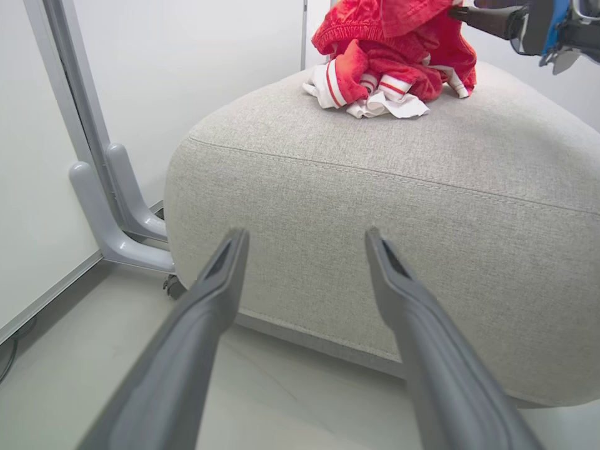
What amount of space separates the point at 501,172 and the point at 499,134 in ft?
0.205

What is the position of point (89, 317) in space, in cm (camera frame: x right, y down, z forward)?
(-37.0, 16.2, 55.2)

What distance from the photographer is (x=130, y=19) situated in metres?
0.526

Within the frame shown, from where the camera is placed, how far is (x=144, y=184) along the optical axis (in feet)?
2.151

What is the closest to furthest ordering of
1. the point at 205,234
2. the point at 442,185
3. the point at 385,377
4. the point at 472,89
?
the point at 442,185
the point at 205,234
the point at 472,89
the point at 385,377

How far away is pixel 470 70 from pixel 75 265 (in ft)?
2.228

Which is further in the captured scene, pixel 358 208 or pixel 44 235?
pixel 44 235

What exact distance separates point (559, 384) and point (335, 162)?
0.313m

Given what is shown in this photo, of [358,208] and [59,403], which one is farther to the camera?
[59,403]

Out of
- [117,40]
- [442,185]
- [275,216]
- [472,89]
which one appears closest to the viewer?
[442,185]

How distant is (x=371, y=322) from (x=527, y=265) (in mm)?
160

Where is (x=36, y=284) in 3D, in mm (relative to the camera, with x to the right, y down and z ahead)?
(-397, 89, 471)

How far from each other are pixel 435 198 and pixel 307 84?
248 mm

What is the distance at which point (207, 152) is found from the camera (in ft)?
1.114

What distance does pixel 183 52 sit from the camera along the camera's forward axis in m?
0.666

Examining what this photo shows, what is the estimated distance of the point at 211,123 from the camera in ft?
1.204

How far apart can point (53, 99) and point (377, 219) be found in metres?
0.485

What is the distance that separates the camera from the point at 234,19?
0.813 meters

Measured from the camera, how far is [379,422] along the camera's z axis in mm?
414

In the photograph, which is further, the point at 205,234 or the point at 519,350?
the point at 205,234

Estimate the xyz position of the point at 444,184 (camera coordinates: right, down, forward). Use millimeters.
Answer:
(127, -36, 262)

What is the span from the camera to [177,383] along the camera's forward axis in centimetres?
6.5

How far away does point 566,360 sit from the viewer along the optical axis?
26.9 centimetres
